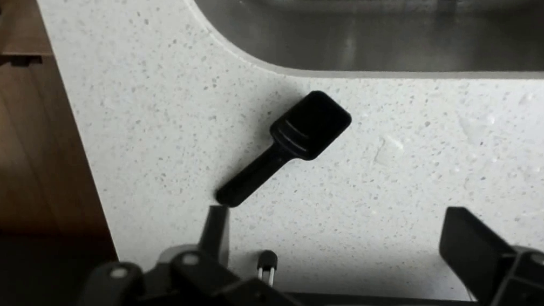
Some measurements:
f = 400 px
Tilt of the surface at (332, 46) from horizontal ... 90 degrees
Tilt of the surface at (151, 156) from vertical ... 90 degrees
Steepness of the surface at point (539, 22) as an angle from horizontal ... 88 degrees
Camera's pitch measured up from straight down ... 31 degrees
